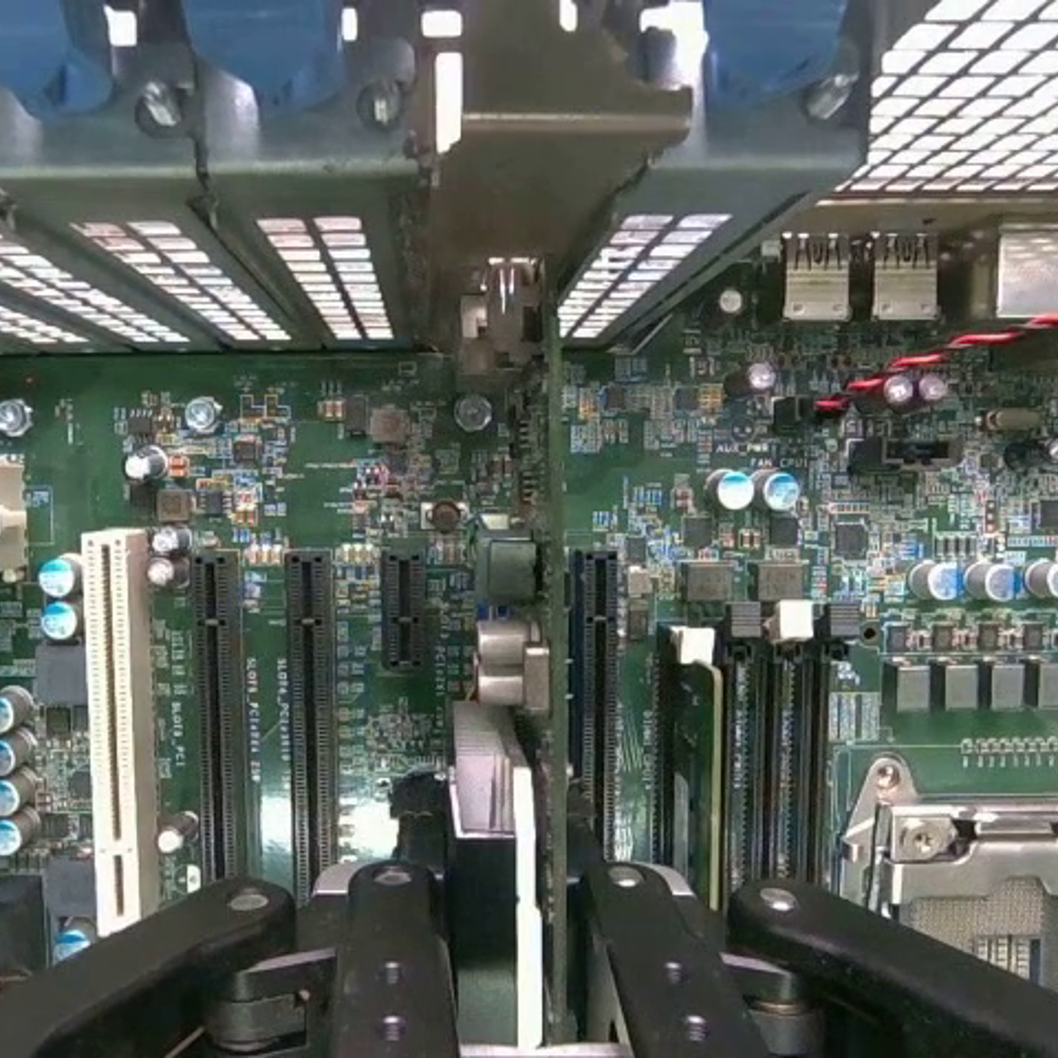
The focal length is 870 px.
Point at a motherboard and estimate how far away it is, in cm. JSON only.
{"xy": [400, 552], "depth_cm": 18.9}
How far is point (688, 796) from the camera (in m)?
0.18
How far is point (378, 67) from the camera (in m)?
0.08
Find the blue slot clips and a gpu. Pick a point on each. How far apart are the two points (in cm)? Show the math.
Blue slot clips: at (267, 42), depth ≈ 7.0 cm
Gpu: at (549, 662), depth ≈ 12.0 cm
Offset across the image ≈ 6.4 cm
Depth offset = 12.0 - 7.0 = 5.0 cm
Straight-line distance = √(offset across the image² + depth offset²) = √(6.4² + 5.0²) = 8.1 cm
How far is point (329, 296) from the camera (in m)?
0.14
